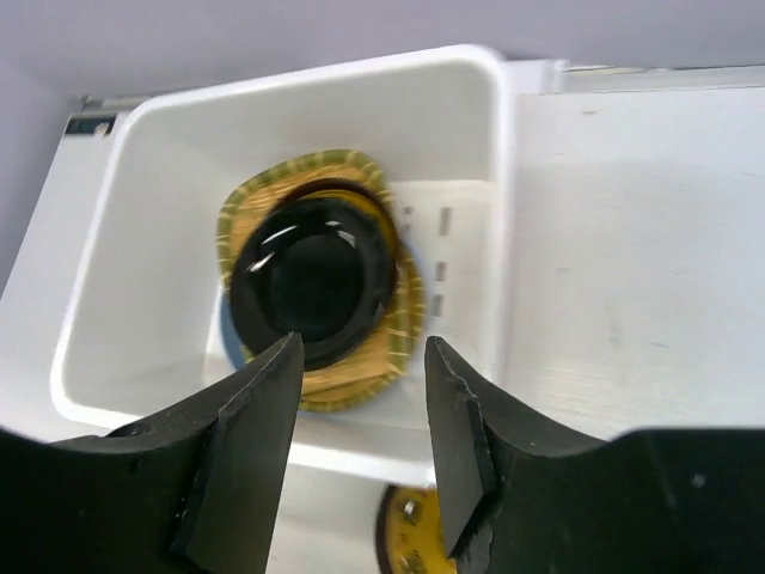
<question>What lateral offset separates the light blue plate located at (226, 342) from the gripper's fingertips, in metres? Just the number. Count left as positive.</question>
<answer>0.14</answer>
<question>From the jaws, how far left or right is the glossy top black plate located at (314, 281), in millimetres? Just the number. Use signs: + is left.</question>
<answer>51</answer>
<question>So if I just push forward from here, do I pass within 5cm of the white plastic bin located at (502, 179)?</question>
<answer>Nope</answer>
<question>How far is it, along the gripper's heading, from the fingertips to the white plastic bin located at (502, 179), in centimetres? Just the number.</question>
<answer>14</answer>
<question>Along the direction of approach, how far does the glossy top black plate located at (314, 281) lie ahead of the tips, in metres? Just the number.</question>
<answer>0.17</answer>
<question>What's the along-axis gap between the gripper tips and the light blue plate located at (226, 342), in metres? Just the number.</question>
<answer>0.16</answer>
